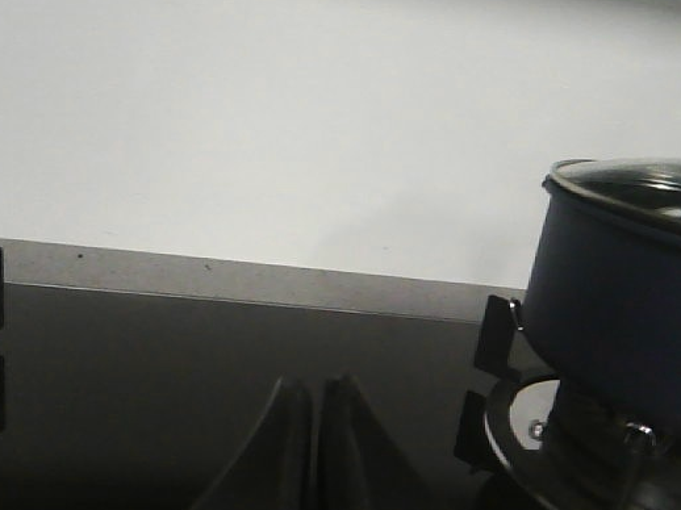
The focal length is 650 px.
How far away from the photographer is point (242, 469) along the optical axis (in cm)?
8.1

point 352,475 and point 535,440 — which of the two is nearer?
point 352,475

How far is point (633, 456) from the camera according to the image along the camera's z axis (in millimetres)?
290

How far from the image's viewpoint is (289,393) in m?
0.104

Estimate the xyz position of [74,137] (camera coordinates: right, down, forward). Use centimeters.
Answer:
(-20.9, -9.3, 50.4)

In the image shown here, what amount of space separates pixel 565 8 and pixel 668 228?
1.135 ft

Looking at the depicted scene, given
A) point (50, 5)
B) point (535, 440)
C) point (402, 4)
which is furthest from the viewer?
point (402, 4)

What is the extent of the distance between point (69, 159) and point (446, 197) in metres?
0.317

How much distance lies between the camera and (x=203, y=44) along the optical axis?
0.496m

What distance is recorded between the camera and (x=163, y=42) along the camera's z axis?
0.490m

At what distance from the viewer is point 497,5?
1.720 ft

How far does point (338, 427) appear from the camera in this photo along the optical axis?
0.304 ft

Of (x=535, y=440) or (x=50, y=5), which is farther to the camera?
(x=50, y=5)

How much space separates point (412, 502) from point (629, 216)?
0.221 metres

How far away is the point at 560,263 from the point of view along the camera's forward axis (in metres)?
0.307

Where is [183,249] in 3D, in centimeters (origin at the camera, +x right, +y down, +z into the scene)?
(-13.5, -0.5, 55.3)

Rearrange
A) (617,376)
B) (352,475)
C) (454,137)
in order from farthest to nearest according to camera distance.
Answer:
(454,137) > (617,376) > (352,475)

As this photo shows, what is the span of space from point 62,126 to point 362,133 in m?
0.239

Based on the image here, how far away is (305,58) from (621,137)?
0.288 m

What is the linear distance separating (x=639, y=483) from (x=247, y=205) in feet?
1.174

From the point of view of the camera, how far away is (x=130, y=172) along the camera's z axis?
522 mm

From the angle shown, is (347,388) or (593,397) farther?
(593,397)

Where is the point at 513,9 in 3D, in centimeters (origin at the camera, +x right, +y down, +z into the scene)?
(13.9, -19.8, 52.7)
